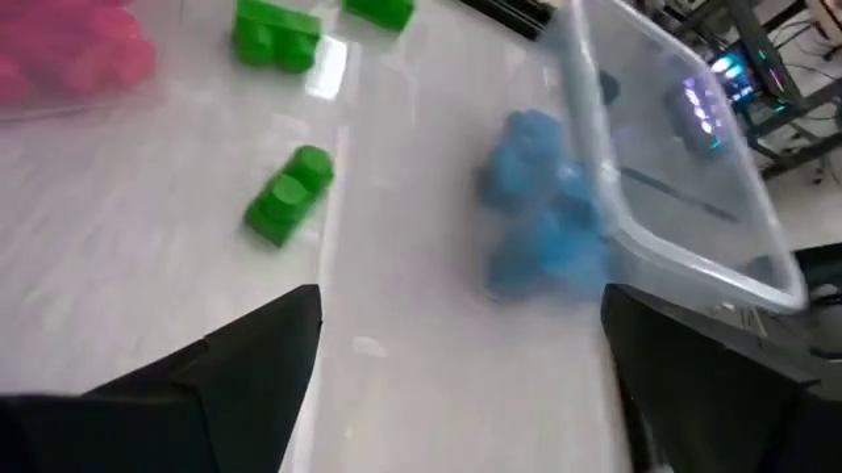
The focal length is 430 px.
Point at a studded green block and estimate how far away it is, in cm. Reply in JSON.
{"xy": [276, 34], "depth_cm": 32.2}
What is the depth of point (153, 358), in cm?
22.3
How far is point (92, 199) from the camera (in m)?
0.24
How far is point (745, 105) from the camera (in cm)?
251.3
